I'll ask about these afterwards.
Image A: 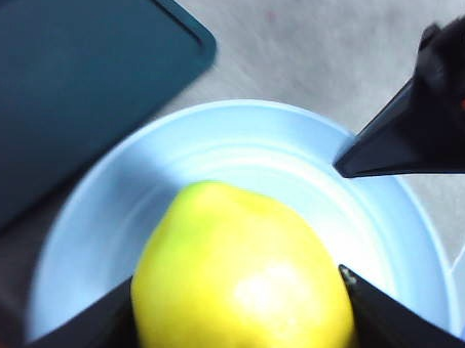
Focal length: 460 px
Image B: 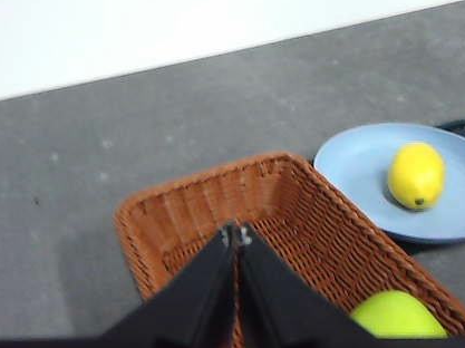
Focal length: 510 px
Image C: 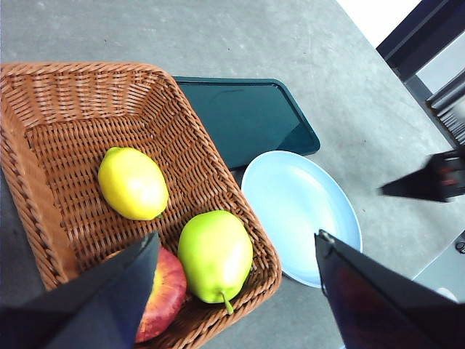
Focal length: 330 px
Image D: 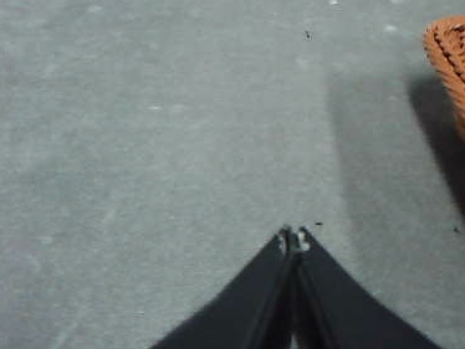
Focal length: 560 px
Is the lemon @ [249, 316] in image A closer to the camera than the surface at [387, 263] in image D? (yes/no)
yes
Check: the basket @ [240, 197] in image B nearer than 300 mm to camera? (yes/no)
no
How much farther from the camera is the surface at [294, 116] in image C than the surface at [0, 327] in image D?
323 mm
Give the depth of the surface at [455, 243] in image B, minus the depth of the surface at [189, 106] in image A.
116 mm
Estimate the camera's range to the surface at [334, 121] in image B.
approximately 675 mm
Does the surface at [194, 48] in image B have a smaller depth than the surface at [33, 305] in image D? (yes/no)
no
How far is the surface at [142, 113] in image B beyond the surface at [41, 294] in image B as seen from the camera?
approximately 247 mm
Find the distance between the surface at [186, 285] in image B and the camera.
approximately 97 mm
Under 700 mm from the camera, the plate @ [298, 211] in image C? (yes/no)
yes
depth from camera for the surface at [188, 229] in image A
approximately 103 mm
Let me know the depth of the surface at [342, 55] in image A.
approximately 427 mm
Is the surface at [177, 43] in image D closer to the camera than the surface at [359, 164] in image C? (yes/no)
yes
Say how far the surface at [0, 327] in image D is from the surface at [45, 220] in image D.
approximately 68 mm
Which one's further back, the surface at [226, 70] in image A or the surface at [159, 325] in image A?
the surface at [226, 70] in image A
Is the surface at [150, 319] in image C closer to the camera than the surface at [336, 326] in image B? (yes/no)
no
